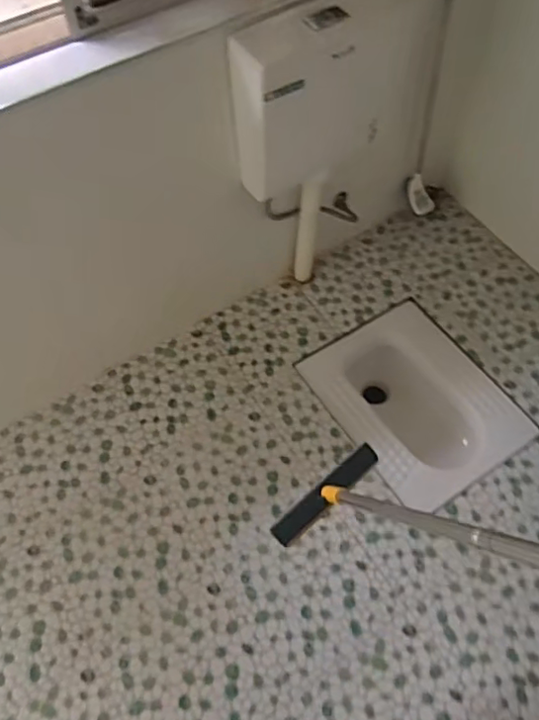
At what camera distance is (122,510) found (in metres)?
1.432

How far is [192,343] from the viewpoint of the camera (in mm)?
1671

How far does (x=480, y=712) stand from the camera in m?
1.200

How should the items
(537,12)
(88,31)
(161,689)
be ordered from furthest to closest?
(537,12), (161,689), (88,31)

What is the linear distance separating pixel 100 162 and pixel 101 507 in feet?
2.916

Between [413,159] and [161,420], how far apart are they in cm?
102.7

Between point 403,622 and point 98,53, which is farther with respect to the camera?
point 403,622

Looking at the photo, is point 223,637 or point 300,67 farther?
point 223,637

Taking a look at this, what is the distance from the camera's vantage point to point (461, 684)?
4.017ft

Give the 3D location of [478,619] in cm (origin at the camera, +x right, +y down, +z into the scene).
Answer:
(45.0, 55.9, 128.7)

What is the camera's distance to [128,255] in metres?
1.702

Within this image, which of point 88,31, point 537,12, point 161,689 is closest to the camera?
point 88,31

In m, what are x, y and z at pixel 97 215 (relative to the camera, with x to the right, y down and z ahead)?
(-0.475, -0.401, 1.637)

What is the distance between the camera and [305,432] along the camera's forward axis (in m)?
1.521

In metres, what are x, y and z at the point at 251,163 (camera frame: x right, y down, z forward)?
(-0.038, -0.420, 1.264)

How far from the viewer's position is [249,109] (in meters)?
1.141

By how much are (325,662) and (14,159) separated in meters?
1.374

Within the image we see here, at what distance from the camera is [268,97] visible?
1.096 meters

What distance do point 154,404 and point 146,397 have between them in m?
0.032

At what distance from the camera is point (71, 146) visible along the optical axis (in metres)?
1.517

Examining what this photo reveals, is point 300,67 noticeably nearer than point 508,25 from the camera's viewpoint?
Yes

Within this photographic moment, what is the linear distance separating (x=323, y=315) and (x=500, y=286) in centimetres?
53.7

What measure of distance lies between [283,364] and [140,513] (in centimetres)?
53.7
